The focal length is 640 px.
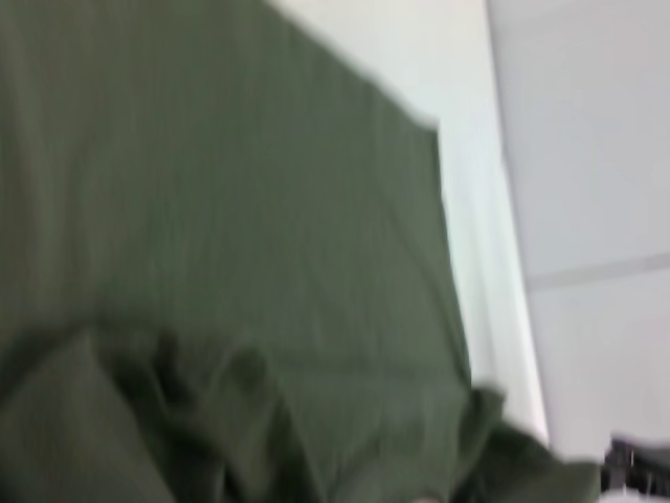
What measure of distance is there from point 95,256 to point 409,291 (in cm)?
30.9

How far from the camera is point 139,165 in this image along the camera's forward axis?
0.266m

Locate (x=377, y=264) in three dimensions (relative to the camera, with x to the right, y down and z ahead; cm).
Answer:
(3.6, 0.7, 46.1)

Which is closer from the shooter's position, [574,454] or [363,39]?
[363,39]

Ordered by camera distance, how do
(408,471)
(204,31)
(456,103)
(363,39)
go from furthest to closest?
(456,103), (363,39), (408,471), (204,31)

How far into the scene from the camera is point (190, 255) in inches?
11.10

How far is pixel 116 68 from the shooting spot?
0.264 metres

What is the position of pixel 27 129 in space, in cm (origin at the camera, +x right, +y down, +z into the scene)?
(-10.2, -4.3, 21.9)

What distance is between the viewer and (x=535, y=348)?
909 mm

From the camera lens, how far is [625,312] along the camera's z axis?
0.851 meters

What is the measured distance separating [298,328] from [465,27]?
0.699 meters

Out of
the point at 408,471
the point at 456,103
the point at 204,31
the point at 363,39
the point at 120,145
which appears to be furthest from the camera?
the point at 456,103

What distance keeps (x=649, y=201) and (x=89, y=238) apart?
2.650 ft

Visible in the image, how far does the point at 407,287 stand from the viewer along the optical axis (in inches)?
19.81

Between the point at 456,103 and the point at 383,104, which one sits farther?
the point at 456,103

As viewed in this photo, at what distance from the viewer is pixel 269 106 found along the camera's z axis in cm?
36.8

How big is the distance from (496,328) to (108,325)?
58.8 cm

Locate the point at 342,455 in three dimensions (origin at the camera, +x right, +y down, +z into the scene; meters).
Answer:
(0.009, 0.113, 0.363)

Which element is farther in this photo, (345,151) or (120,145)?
(345,151)

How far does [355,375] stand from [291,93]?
0.590 feet

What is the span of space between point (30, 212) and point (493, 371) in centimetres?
57.8

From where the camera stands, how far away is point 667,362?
2.686 feet

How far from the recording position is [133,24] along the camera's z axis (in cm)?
27.8
